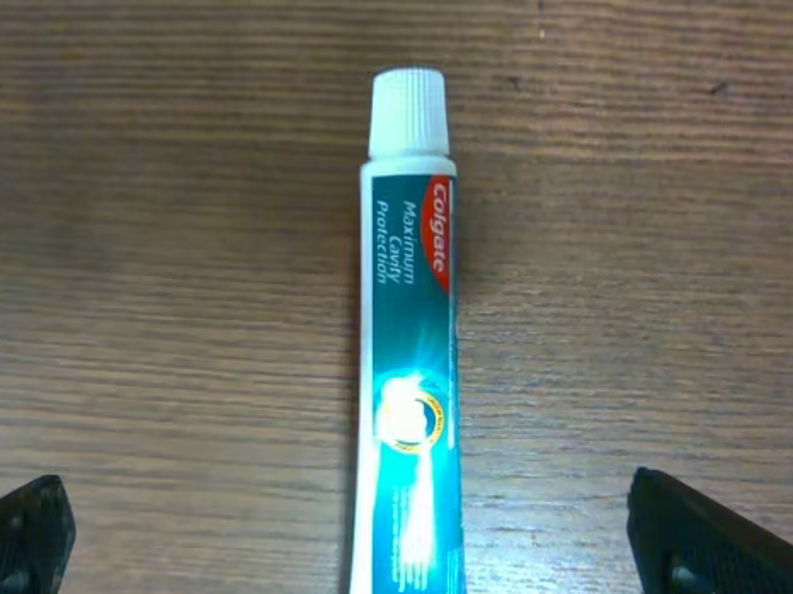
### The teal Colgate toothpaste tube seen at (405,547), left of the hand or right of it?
Right!

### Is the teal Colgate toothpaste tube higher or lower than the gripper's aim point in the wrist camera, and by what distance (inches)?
Nudge it 1.5 inches down.

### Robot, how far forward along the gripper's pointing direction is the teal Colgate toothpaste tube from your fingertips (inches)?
1.0 inches in the pointing direction.

